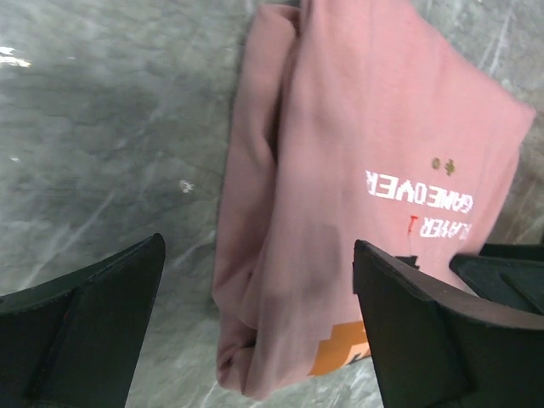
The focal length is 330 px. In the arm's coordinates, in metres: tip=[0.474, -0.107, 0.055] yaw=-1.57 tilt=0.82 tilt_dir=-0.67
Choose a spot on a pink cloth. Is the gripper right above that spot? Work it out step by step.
Pink cloth: pixel (371, 135)
Going straight down, the gripper lands at: (257, 245)
Gap right in the picture ~ 0.069 m
Gap up in the picture ~ 0.047 m
Picture right, in the arm's axes = (cos(yaw), sin(yaw)) = (cos(-1.57), sin(-1.57)) = (0.001, -1.000)
Picture up, in the arm's axes = (-sin(yaw), cos(yaw)) = (1.000, 0.001)
Move = gap right * picture right + gap up * picture up = 0.069 * (0.001, -1.000) + 0.047 * (1.000, 0.001) = (0.047, -0.069) m
New position = tip + move = (0.474, -0.107) + (0.047, -0.069) = (0.521, -0.176) m
Distance to move = sqrt(0.047**2 + (-0.069)**2) = 0.083 m
Lined up (within 0.02 m)? 0.083 >= 0.02, so no
